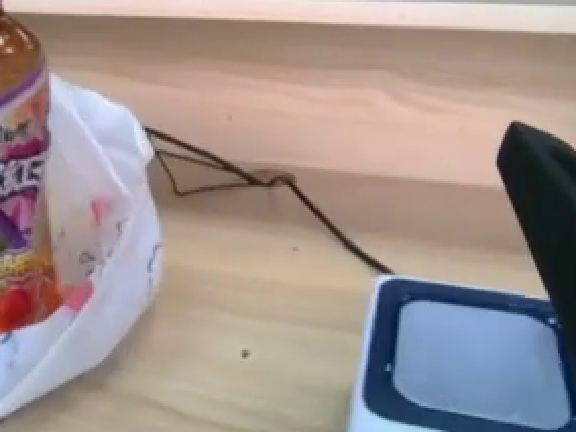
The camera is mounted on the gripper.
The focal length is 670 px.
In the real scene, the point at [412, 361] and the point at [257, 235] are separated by 0.25 meters, point to point.
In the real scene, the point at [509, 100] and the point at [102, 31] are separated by 0.39 meters, point to point.
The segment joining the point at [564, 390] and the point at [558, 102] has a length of 0.37 meters.
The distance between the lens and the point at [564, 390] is 0.29 meters.
